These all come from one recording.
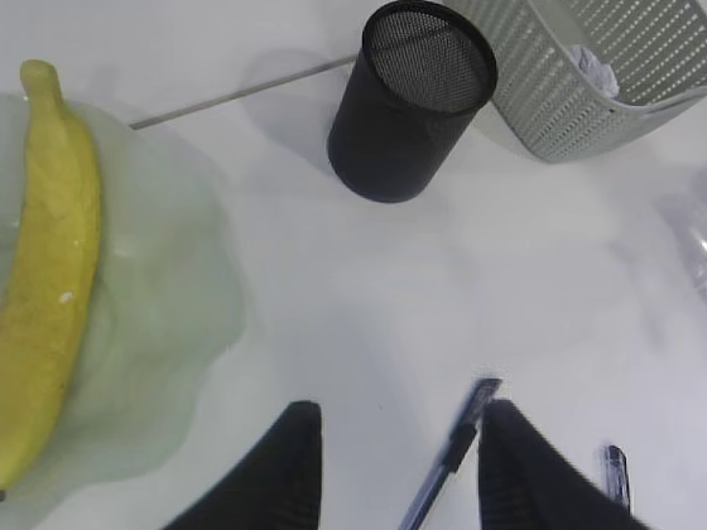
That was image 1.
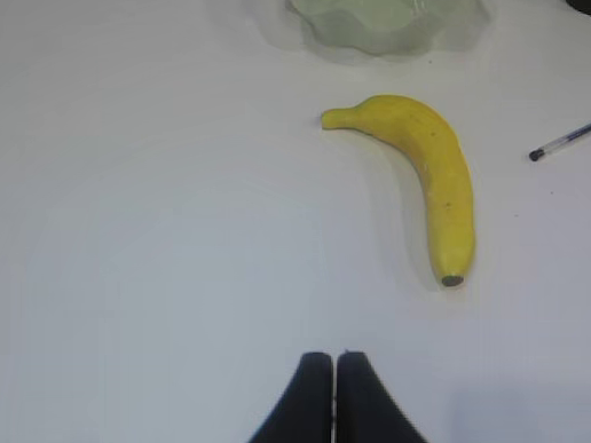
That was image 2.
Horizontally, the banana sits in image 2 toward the right.
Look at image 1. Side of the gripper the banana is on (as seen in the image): left
